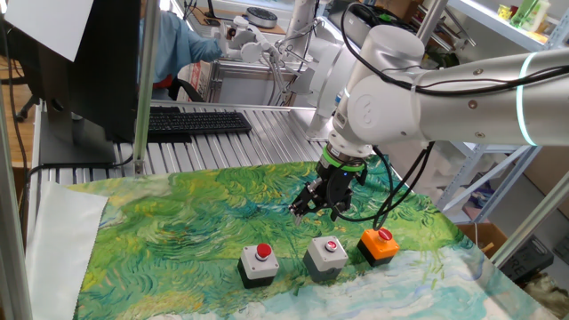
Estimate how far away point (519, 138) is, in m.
0.43
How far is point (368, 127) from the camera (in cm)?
55.6
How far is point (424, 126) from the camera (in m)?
0.50
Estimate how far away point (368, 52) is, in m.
0.67
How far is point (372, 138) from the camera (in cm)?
56.0
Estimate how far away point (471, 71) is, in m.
0.45
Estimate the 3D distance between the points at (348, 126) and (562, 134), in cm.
37.8
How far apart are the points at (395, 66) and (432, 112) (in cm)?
16.0
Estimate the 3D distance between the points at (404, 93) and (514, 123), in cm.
13.4
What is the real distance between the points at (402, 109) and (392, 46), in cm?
16.5
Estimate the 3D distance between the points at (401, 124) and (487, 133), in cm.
10.5
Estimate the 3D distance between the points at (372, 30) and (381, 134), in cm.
21.5
